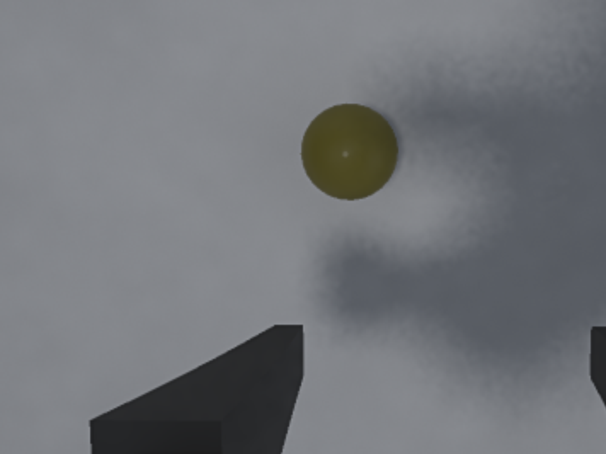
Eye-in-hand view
Question: Verify: the ball at <349, 152> has smaller depth from the camera than the spot at pixel <2, 388>. True or false?
Answer: True.

Question: how about the spot at pixel <485, 415>, is it farther than 50 cm from the camera
True or false?
Answer: False.

Question: Guess how far the spot at pixel <564, 215> is from the lens. I need it in centimetres.
Answer: Approximately 28.6 cm.

Question: More than 70 cm between the camera and the spot at pixel <370, 385>? True or false?
Answer: False.

Question: How far is the spot at pixel <320, 206> from me, looking through this camera? I need it in centimetres.
Answer: The camera is 30.2 cm from the spot at pixel <320, 206>.

Question: How far back from the lens is the spot at pixel <460, 266>? I need it in centimetres.
Answer: Looks like 29.6 cm.

Question: What distance is the spot at pixel <594, 22> from the camera at? I need it in centimetres.
Answer: I'd estimate 27.1 cm.

